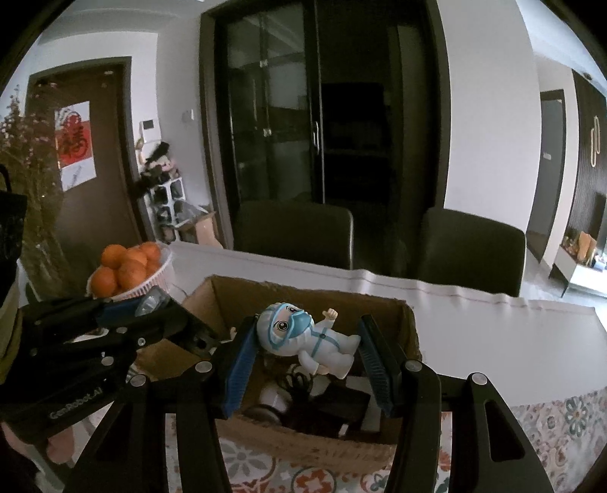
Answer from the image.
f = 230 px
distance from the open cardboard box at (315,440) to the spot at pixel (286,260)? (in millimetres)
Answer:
487 millimetres
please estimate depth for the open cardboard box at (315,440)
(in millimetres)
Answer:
Looks like 112 millimetres.
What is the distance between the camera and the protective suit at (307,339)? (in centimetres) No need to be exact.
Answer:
It's 10 centimetres away.
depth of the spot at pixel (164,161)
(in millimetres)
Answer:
Close to 1499 millimetres.
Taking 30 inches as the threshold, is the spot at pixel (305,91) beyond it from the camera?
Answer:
yep
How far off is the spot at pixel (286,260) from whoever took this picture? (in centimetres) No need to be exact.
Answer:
The camera is 58 centimetres from the spot at pixel (286,260).
